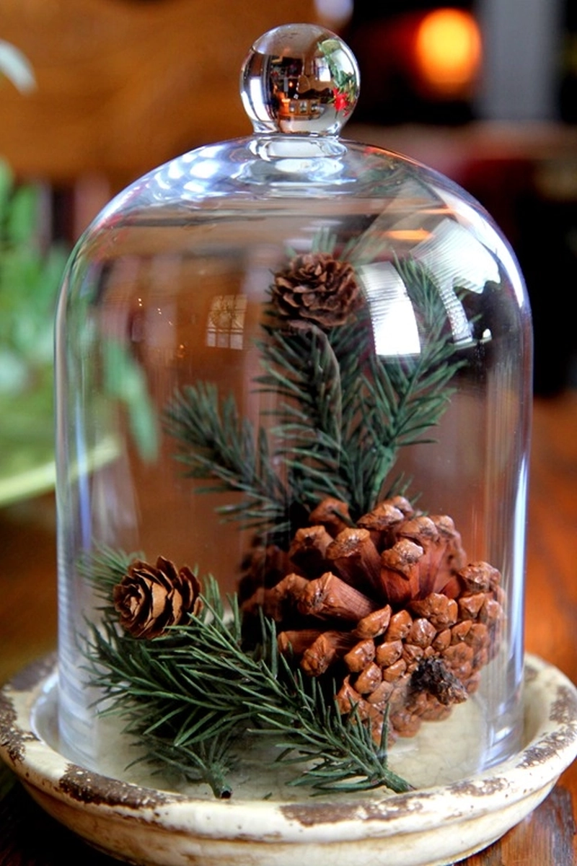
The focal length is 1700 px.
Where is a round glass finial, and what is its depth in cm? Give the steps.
Position in the image: (299, 81)
Opposite edges: (241, 85), (358, 77)
Size in the image = √((358 − 241)² + (85 − 77)²) = 117 px
True size ≈ 3.1 cm
Distance from the camera = focal length × true size / size in the image = 1700 × 3.1 / 117 = 45.0 cm
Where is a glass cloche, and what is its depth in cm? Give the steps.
Position in the image: (290, 460)
Opposite edges: (290, 798), (300, 29)
Size in the image = √((300 − 290)² + (798 − 29)²) = 769 px
True size ≈ 20.5 cm
Distance from the camera = focal length × true size / size in the image = 1700 × 20.5 / 769 = 45.3 cm
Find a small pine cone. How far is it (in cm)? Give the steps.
Position in the image: (316, 290)
Opposite edges: (272, 286), (361, 294)
Size in the image = √((361 − 272)² + (294 − 286)²) = 89 px
True size ≈ 2.4 cm
Distance from the camera = focal length × true size / size in the image = 1700 × 2.4 / 89 = 45.8 cm
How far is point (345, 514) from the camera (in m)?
0.456
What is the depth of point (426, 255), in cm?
44.7
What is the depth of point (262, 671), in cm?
41.2
